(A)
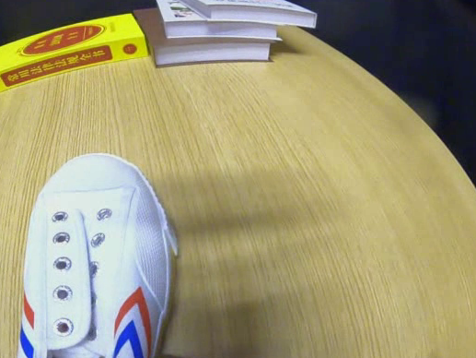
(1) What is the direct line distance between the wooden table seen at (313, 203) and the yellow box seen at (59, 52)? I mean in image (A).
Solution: 14.6 inches
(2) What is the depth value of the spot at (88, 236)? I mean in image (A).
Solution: 5.8 inches
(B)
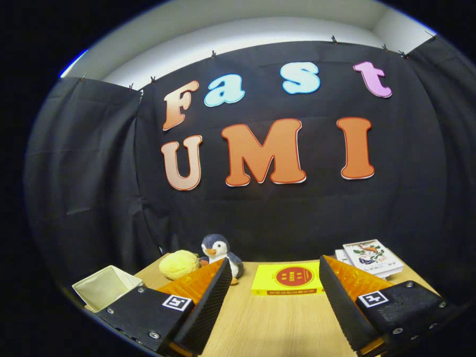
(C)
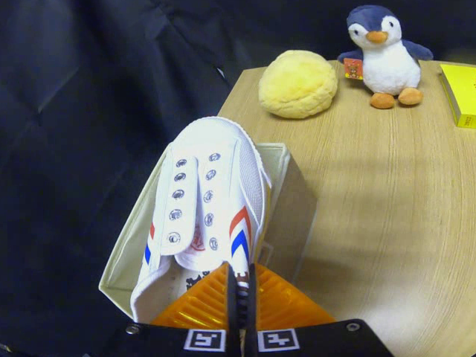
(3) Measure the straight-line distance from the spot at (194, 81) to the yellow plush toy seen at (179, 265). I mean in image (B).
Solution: 42.4 inches
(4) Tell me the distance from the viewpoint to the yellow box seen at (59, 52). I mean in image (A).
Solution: 12.9 inches
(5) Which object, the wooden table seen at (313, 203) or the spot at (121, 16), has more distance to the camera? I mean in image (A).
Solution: the spot at (121, 16)
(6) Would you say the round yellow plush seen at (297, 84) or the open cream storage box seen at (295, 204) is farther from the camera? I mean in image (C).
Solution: the round yellow plush
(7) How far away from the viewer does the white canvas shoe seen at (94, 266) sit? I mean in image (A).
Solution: 5.4 inches
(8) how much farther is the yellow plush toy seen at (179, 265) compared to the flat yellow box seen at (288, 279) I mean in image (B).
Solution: 4.1 inches
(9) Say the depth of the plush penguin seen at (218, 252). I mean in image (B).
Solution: 21.6 inches
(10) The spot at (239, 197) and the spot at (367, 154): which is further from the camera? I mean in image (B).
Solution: the spot at (239, 197)
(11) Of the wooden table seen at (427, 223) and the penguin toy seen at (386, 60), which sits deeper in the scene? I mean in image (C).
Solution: the penguin toy
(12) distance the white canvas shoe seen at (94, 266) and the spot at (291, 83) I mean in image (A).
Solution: 13.3 inches
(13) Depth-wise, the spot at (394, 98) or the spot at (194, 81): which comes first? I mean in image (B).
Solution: the spot at (394, 98)
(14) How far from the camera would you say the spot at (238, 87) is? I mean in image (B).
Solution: 29.9 inches
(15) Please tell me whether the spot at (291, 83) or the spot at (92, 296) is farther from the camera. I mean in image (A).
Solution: the spot at (291, 83)
